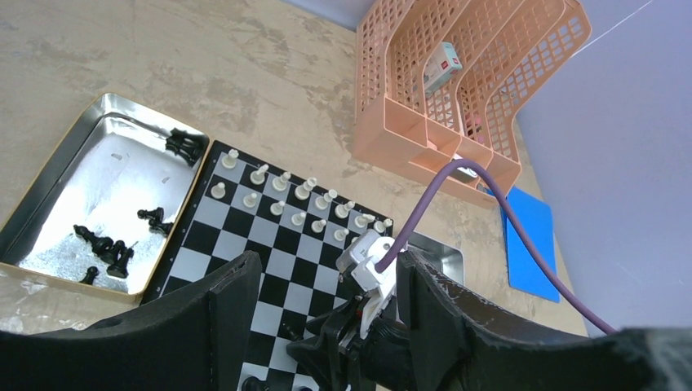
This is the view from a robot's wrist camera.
| the spot at pixel (444, 82) observed depth | 666 mm |
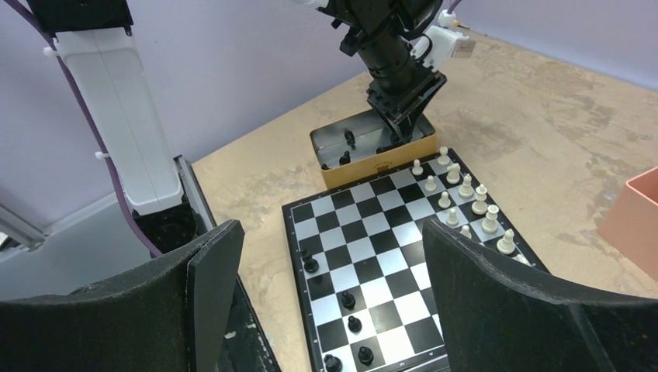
| the spot at pixel (237, 132) observed depth | 736 mm |
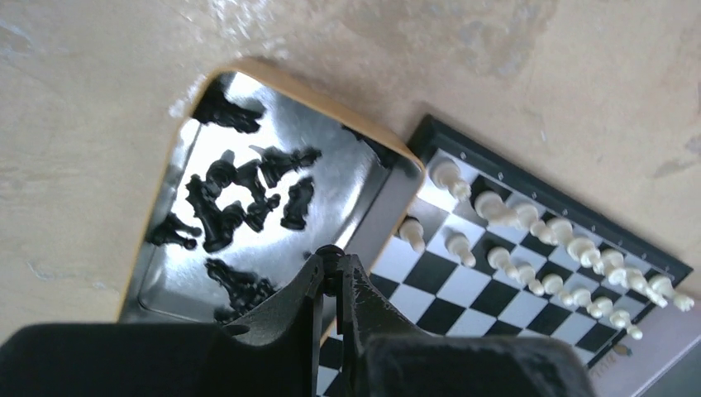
| the spot at pixel (681, 262) observed depth | 294 mm |
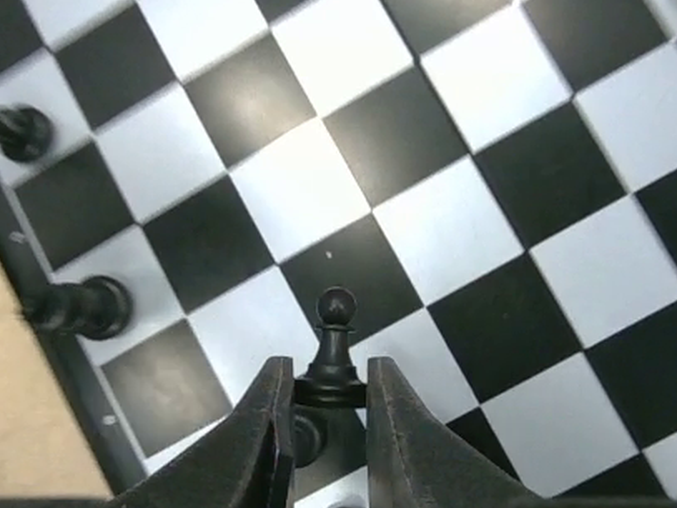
| the spot at pixel (203, 390) observed depth | 211 mm |
